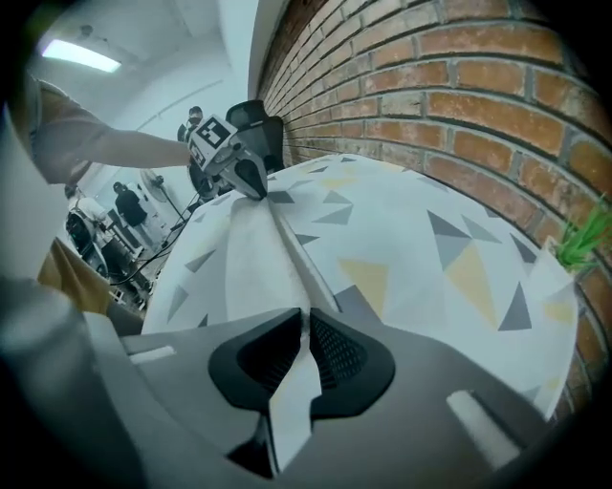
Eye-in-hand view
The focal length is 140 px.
Is the surface at 244,240 further away from the camera than the surface at 380,253? Return a boolean.
Answer:
True
Depth reading at the surface at 180,298?
Answer:
0.171 metres.
I need to know: is the surface at 352,305 nearer the camera than the surface at 385,181 is? Return a boolean.
Answer:
True
am i right that the surface at 387,273 is further from camera than the surface at 180,255
Return a boolean.
Answer:
False
Give an estimate of the distance between the surface at 380,253 and the surface at 180,298.
Answer:
0.293 metres.
What is the distance between the surface at 180,255 and the surface at 352,305, measured point to point?
Answer:
0.362 metres.
